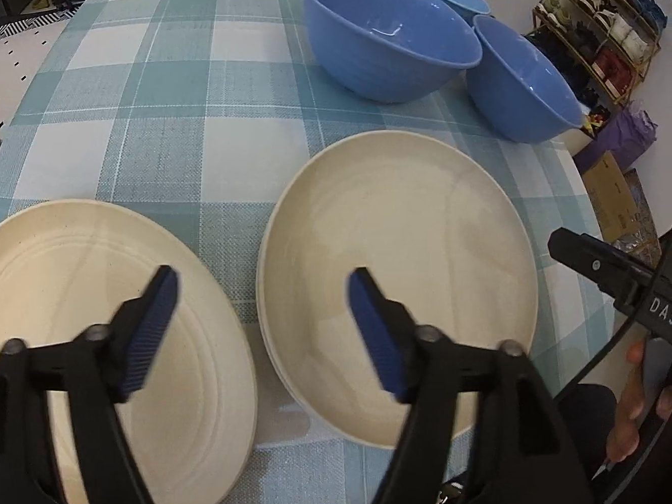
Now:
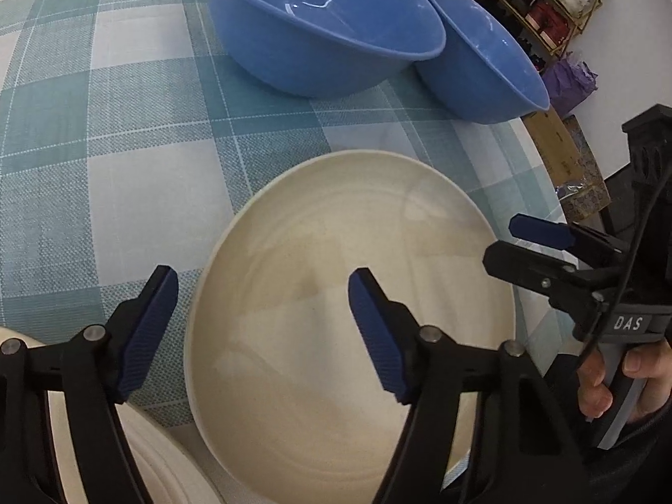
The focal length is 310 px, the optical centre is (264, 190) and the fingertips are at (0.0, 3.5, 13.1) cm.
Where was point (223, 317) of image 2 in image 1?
[289, 248]
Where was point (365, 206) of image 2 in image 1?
[415, 182]
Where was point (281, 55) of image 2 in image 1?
[356, 62]
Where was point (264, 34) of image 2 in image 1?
[344, 44]
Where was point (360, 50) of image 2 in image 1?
[412, 57]
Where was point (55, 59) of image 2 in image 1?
[180, 48]
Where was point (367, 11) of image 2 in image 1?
[423, 34]
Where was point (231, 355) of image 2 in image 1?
[295, 282]
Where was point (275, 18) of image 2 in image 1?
[351, 31]
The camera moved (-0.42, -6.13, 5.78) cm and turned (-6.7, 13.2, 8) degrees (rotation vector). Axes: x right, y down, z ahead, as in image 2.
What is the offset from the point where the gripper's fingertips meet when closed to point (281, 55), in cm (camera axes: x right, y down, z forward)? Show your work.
In image 1: (356, 62)
Lens distortion: too large to triangulate
Estimated depth ≈ 17.2 cm
Right of the camera ≈ 1.0 cm
Down from the camera ≈ -8.0 cm
Offset = (right, down, depth) - fingertips = (1.0, -8.0, 17.2) - (0.0, 3.5, 13.1) = (1.0, -11.5, 4.1) cm
Would closing now pinch that exact spot? no
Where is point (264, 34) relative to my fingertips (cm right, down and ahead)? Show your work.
In image 1: (344, 44)
Lens distortion: too large to triangulate
Estimated depth ≈ 15.8 cm
Right of the camera ≈ 0.0 cm
Down from the camera ≈ -8.7 cm
Offset = (right, down, depth) - fingertips = (0.0, -8.7, 15.8) - (0.0, 3.5, 13.1) = (0.0, -12.2, 2.7) cm
Would closing now pinch that exact spot? no
